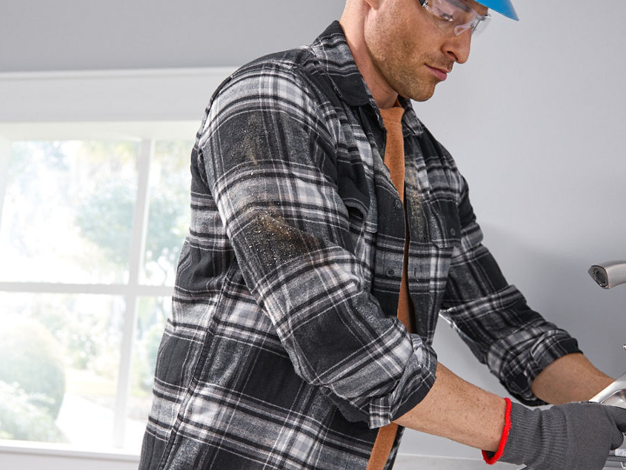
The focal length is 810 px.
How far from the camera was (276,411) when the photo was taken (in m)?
0.95

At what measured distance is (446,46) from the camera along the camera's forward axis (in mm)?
1111

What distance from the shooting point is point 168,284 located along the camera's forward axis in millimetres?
2702

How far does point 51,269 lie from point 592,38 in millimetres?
2028

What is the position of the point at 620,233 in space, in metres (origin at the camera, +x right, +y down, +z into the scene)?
(0.53, 0.00, 1.36)

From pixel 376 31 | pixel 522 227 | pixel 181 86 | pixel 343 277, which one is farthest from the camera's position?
pixel 181 86

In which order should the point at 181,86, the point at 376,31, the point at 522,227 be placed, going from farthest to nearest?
the point at 181,86, the point at 522,227, the point at 376,31

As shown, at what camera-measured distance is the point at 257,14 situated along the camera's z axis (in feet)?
8.69

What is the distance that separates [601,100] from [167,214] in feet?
5.53

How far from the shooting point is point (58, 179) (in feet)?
9.58

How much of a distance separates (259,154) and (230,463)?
358mm

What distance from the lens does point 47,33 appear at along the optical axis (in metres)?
2.82

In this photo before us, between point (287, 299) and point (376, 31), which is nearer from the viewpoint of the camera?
point (287, 299)

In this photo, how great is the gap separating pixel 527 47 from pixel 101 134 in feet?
5.57

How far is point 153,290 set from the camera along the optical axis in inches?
105

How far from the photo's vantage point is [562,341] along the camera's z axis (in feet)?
3.98

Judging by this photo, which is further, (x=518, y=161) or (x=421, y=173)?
(x=518, y=161)

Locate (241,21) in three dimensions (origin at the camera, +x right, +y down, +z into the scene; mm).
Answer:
(-222, -679, 2660)

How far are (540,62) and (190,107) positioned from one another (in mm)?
1393

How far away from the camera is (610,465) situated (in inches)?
45.1

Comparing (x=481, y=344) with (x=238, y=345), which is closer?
(x=238, y=345)

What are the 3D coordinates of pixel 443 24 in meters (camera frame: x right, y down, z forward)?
(0.18, -0.28, 1.09)

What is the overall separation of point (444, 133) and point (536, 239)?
257 millimetres
